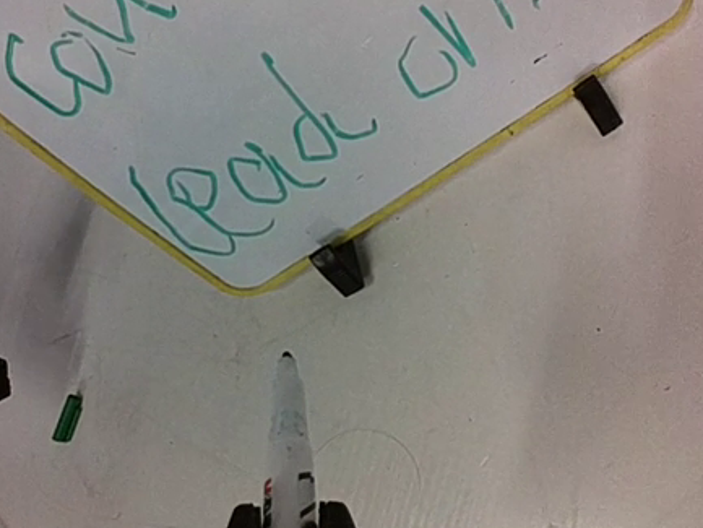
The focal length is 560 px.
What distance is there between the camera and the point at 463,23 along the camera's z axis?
0.214 metres

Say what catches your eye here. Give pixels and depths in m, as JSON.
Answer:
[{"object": "white marker", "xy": [284, 419], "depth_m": 0.116}]

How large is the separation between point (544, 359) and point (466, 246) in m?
0.070

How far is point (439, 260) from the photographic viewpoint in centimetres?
28.4

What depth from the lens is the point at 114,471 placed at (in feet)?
1.169

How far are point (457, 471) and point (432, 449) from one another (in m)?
0.017

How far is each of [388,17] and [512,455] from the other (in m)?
0.197

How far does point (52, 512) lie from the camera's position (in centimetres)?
38.0

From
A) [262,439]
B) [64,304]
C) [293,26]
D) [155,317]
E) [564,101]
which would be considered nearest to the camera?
[293,26]

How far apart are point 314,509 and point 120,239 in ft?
1.225

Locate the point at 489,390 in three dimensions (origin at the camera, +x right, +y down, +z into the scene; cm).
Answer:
(6.5, 5.9, 25.4)

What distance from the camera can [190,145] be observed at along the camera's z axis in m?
0.235

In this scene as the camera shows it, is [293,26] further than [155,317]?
No

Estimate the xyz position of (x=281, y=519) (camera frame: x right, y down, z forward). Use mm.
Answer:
(-11, 44, 90)

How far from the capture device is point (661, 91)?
245 millimetres

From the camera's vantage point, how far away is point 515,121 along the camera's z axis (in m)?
0.255

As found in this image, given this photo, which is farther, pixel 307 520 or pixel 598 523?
pixel 598 523

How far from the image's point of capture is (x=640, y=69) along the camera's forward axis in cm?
25.3
